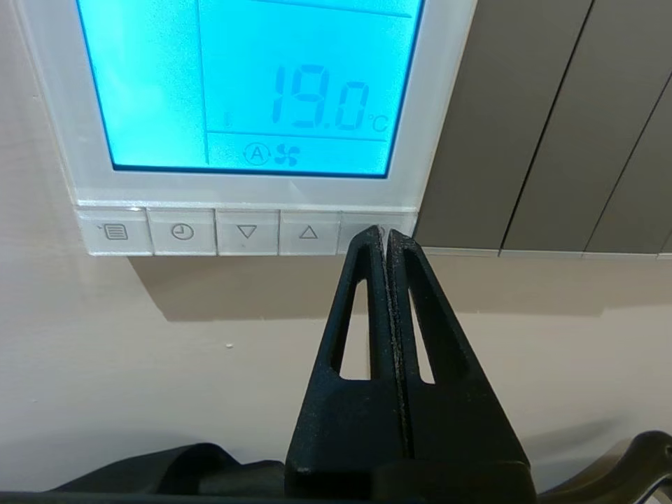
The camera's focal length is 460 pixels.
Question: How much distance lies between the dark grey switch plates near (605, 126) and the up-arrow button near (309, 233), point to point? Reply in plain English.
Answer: Approximately 3.2 inches.

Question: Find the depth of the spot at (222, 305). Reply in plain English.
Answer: Depth: 6.2 inches.

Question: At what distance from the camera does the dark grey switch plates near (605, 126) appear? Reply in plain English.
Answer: 4.6 inches or so.

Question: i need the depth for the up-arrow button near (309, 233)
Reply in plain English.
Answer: About 4.8 inches from the camera.

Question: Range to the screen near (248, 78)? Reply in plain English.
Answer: Roughly 3.7 inches.

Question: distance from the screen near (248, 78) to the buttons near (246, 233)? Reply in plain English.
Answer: Approximately 1.5 inches.

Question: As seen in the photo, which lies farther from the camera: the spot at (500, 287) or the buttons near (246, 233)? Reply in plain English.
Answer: Farther: the spot at (500, 287)

